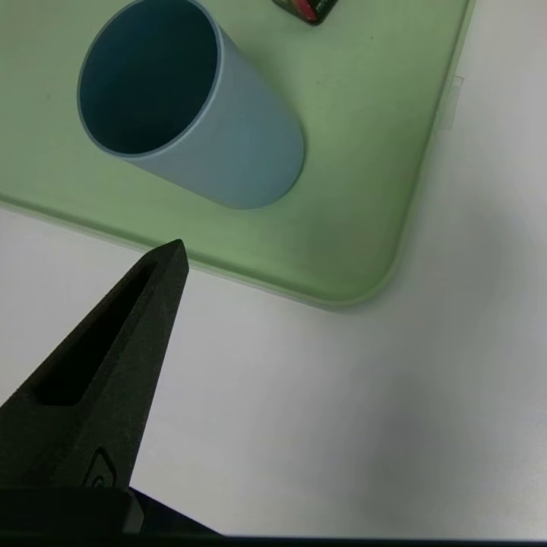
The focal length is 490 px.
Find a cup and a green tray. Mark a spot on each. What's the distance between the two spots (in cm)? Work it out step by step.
Cup: at (218, 135), depth ≈ 20.2 cm
Green tray: at (356, 69), depth ≈ 28.6 cm
Offset across the image ≈ 8.7 cm
Depth offset = 28.6 - 20.2 = 8.4 cm
Total distance = √(offset across the image² + depth offset²) = √(8.7² + 8.4²) = 12.1 cm
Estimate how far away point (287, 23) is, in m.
0.305
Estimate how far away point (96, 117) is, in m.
0.213
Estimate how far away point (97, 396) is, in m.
0.079
